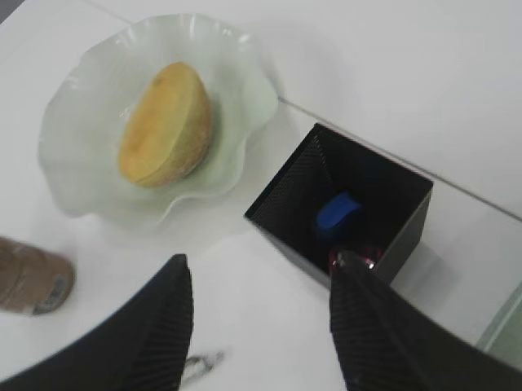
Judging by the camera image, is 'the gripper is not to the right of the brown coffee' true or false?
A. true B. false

B. false

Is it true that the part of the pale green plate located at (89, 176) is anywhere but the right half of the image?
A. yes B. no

A. yes

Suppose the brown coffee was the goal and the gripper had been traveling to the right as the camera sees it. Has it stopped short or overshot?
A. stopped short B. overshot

B. overshot

